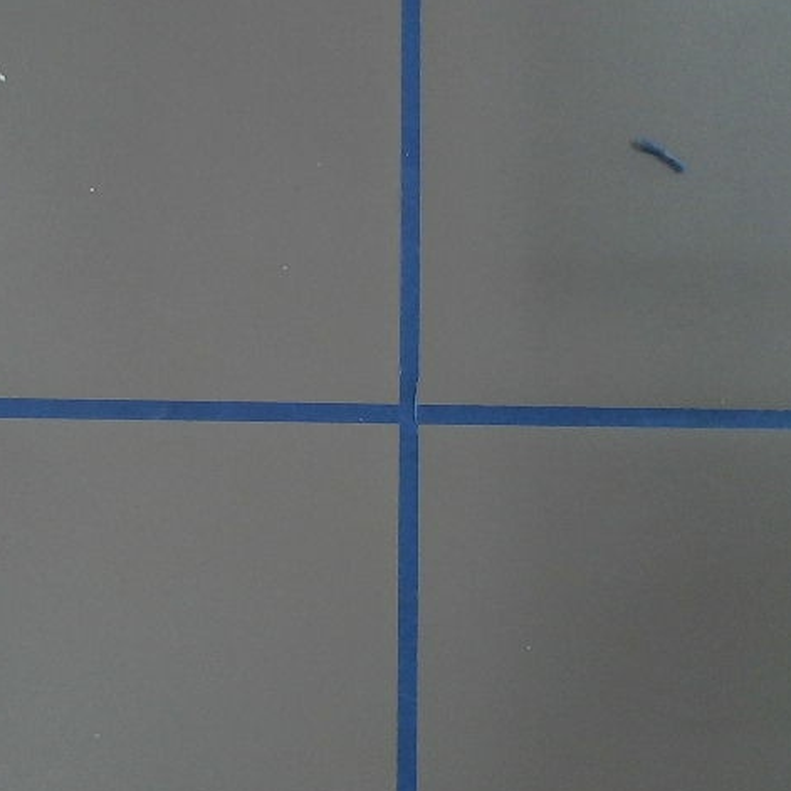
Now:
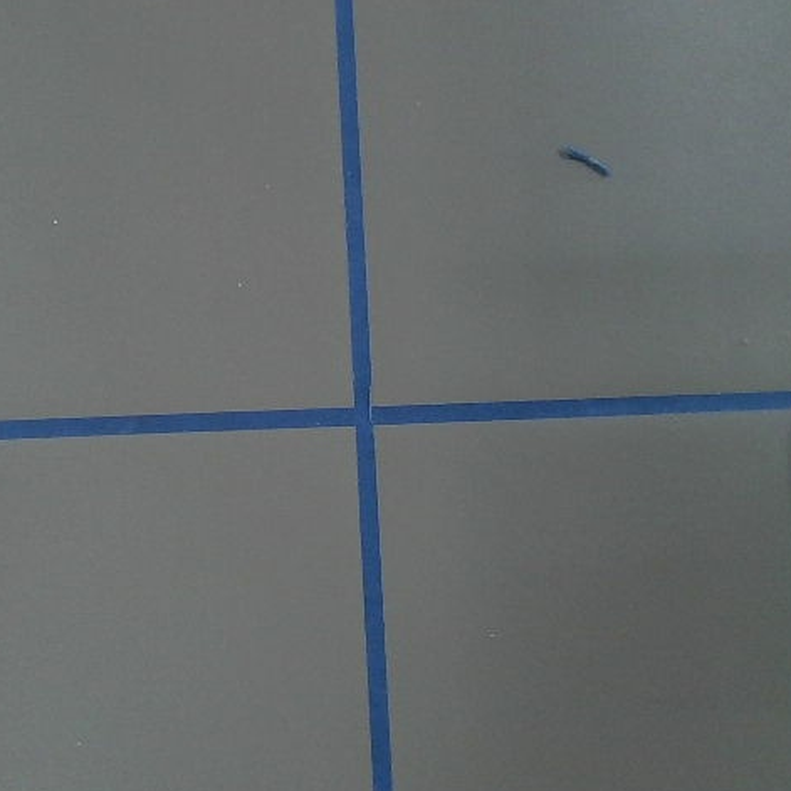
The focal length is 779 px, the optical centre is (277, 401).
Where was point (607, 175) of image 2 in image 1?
[680, 171]
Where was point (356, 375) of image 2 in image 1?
[403, 370]
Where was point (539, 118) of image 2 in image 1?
[613, 105]
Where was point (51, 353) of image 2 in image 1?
[81, 330]
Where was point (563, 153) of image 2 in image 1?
[636, 145]
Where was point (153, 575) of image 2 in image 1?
[180, 568]
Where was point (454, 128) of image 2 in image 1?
[521, 111]
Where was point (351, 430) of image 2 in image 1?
[395, 428]
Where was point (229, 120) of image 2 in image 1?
[281, 88]
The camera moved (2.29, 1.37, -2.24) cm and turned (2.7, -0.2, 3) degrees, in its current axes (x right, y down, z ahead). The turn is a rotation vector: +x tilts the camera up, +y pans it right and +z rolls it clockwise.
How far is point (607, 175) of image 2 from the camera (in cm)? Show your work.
Same point in image 1: (680, 171)
Lens distortion: small
Corrected for the turn = (680, 171) rotated by (-2.7, 0.2, -3) degrees = (667, 190)
Shift in x = 667 - 607 = 60 px
Pixels from centre = 667 - 277 = 390 px
Depth = (focal length · move right - pixels from centre · move ahead) / shift = (779 · 2.29 - 390 · (-2.24)) / 60 = (1783.91 - (-873.6)) / 60 = 2657.51 / 60 = 44.3 cm
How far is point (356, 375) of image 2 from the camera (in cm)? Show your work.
Same point in image 1: (403, 370)
Lens distortion: small
Corrected for the turn = (403, 370) rotated by (-2.7, 0.2, -3) degrees = (405, 400)
Shift in x = 405 - 356 = 49 px
Pixels from centre = 405 - 277 = 128 px
Depth = (focal length · move right - pixels from centre · move ahead) / shift = (779 · 2.29 - 128 · (-2.24)) / 49 = (1783.91 - (-286.72)) / 49 = 2070.63 / 49 = 42.3 cm
